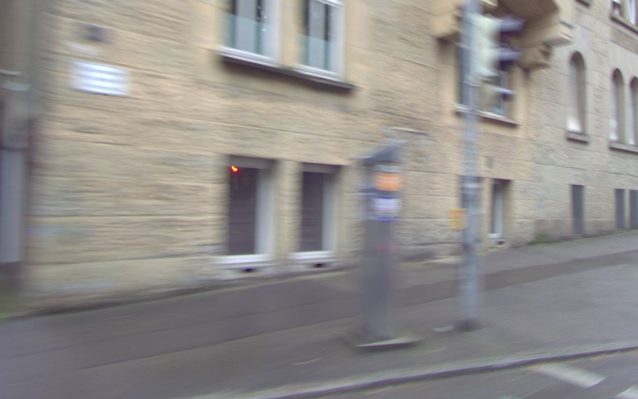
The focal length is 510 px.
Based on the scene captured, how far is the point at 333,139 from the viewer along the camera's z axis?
24.3 ft

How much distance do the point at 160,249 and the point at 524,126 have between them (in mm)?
7795

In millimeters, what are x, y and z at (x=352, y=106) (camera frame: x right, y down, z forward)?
(513, -1346, 7586)

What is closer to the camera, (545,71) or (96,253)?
(96,253)

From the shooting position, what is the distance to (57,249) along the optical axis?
5.31 m

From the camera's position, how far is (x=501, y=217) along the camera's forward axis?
10390 millimetres

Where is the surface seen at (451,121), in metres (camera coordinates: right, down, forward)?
(2.34, -1.33, 8.80)

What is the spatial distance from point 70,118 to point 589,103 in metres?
11.4

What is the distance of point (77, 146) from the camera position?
5429mm

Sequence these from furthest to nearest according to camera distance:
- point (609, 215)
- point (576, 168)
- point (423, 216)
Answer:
1. point (609, 215)
2. point (576, 168)
3. point (423, 216)

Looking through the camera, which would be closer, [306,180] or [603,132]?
[306,180]

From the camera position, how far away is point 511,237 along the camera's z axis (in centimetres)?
1018

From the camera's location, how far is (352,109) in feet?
24.9

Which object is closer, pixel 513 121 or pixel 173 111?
pixel 173 111

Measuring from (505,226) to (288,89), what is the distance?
19.0 feet

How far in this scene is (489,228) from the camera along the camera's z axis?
958 centimetres

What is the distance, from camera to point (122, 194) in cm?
568

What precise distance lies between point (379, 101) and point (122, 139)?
3.88 meters

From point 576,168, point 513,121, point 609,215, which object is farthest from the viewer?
point 609,215

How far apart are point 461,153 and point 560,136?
11.7ft

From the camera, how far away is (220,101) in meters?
6.34

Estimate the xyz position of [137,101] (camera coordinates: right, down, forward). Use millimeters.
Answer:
(-2000, -1046, 5762)

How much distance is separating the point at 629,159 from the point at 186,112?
12.3 m
